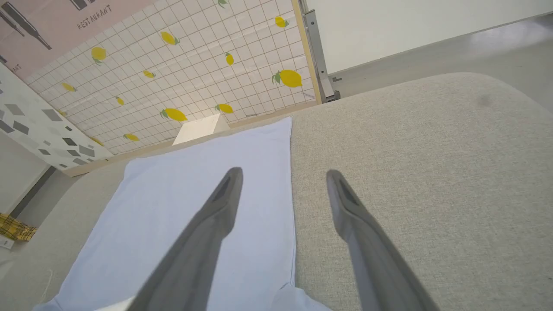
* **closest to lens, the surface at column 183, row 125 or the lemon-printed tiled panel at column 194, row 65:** the lemon-printed tiled panel at column 194, row 65
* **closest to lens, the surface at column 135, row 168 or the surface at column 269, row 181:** the surface at column 269, row 181
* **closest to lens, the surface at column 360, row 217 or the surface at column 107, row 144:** the surface at column 360, row 217
